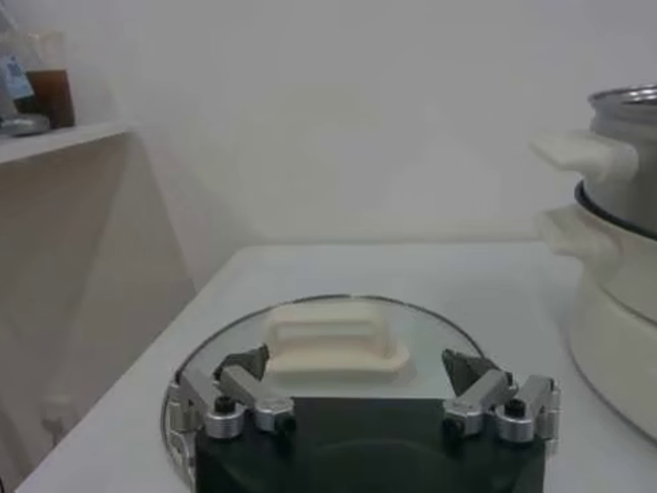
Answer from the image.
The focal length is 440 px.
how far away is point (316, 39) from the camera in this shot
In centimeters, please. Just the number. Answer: 59.4
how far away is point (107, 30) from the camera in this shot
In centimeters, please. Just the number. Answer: 64.4
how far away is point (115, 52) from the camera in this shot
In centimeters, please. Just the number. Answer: 65.4
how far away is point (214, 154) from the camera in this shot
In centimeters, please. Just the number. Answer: 68.3
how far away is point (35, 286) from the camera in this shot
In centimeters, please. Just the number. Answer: 85.1
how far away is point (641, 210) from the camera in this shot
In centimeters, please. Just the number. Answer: 25.9
